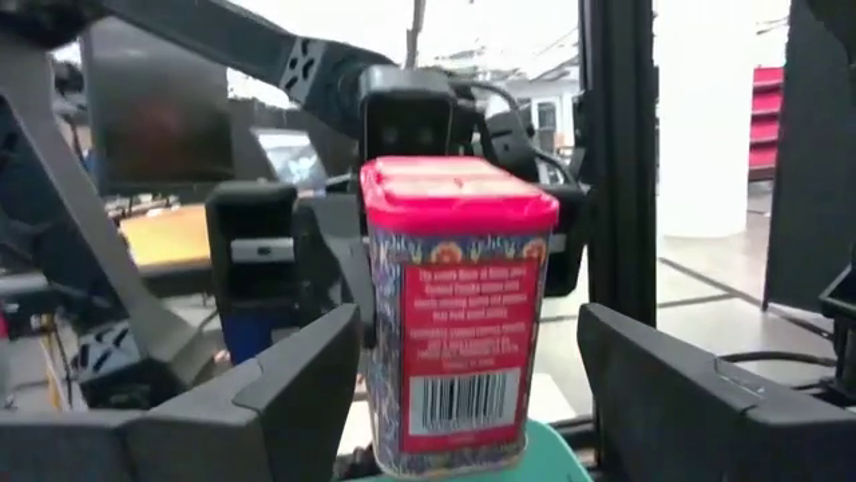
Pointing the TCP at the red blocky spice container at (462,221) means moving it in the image up.
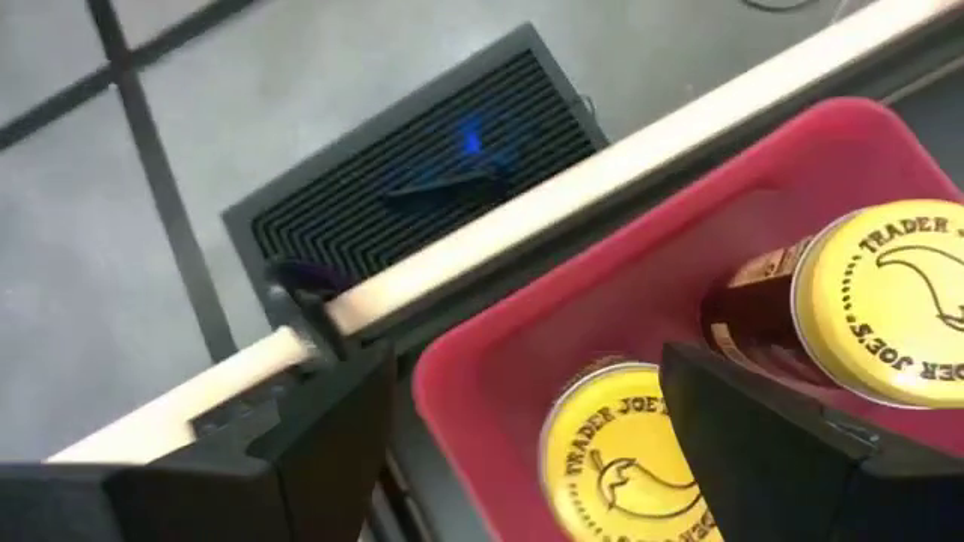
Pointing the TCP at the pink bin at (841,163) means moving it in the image up.
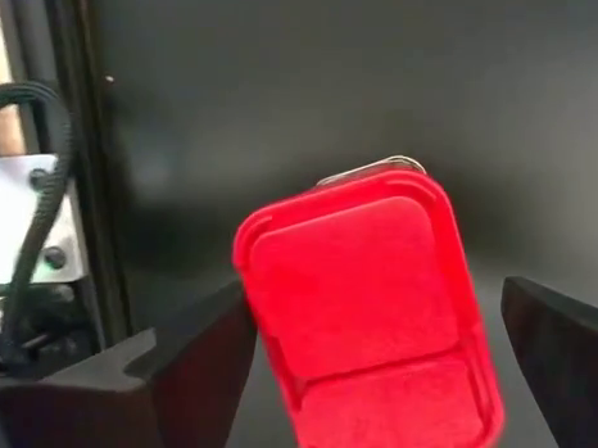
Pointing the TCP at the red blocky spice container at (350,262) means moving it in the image up.
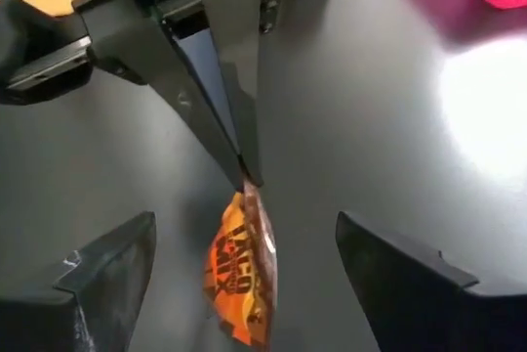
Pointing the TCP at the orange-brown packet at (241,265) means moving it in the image down.
